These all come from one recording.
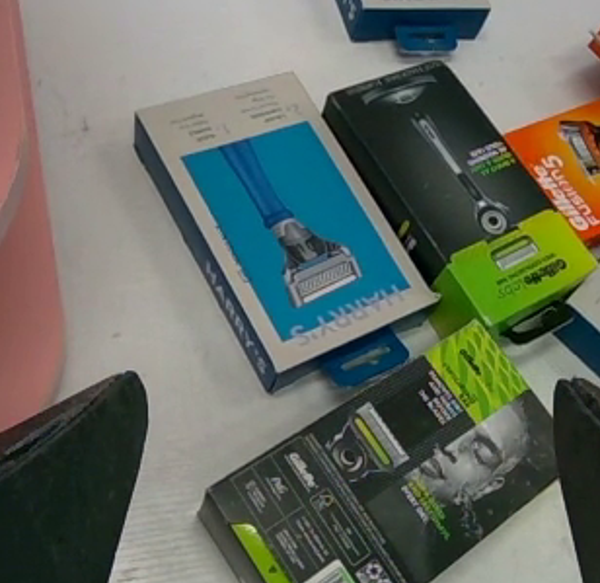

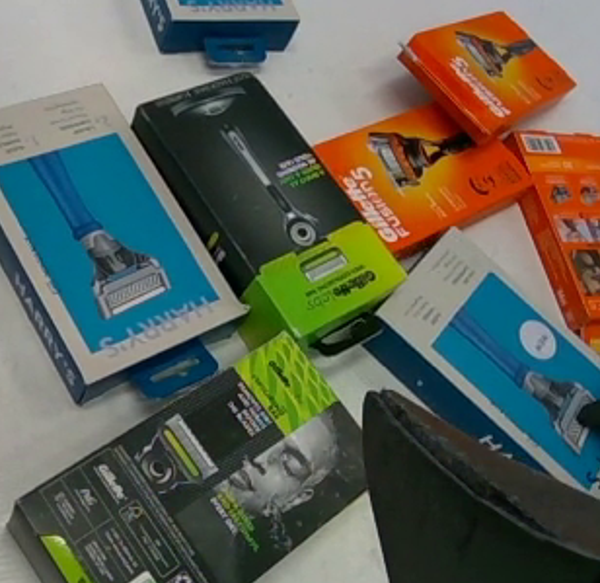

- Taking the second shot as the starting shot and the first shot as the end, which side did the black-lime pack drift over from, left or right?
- left
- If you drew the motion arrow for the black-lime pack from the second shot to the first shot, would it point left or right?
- right
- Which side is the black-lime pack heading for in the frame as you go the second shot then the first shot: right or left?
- right
